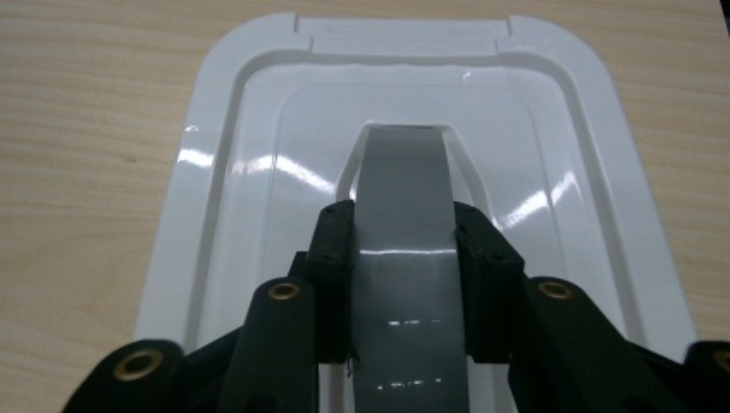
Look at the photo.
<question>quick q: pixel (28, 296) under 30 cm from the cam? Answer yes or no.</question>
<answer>yes</answer>
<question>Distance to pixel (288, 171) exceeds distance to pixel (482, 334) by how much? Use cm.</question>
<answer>Pixel (288, 171) is more remote from the camera than pixel (482, 334) by 7.0 cm.</answer>
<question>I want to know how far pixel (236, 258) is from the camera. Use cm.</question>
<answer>In this image, the depth of pixel (236, 258) is roughly 13.6 cm.</answer>
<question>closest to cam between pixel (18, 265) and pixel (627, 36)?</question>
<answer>Of pixel (18, 265) and pixel (627, 36), the lower depth value goes to pixel (18, 265).</answer>
